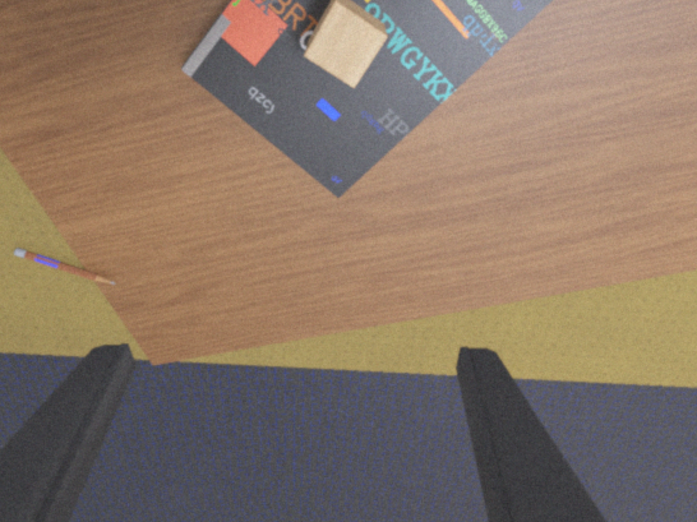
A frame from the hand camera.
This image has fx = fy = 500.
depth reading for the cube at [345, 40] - 30.4 cm
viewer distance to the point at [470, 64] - 34.9 cm
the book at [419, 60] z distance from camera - 34.8 cm
